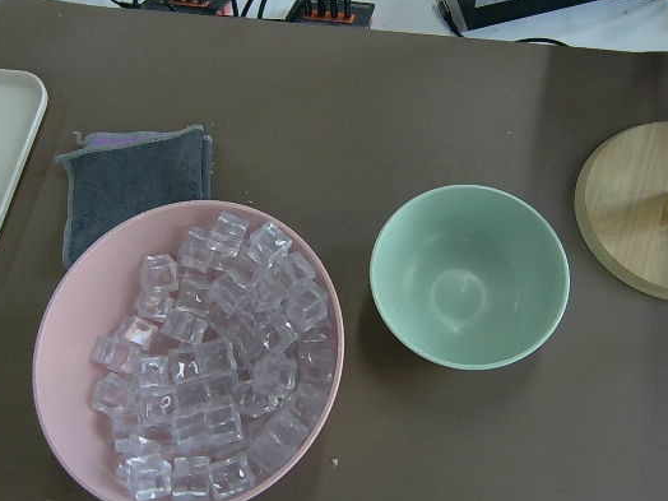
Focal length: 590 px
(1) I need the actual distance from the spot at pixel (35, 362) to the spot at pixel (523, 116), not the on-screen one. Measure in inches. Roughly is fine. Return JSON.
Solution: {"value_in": 17}
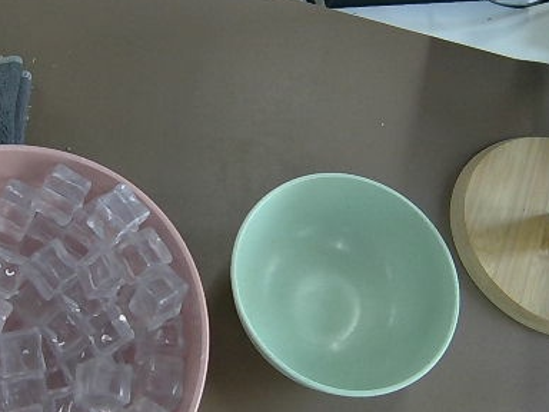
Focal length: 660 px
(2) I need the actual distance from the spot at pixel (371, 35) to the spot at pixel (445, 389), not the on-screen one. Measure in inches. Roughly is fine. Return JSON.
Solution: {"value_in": 11}
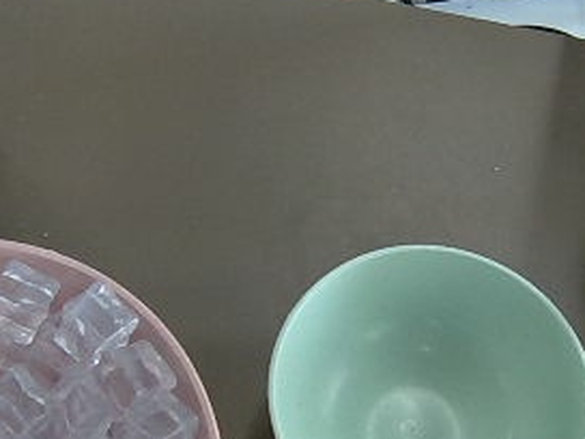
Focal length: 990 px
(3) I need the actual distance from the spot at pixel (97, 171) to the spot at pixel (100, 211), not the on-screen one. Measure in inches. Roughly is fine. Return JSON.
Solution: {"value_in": 1}
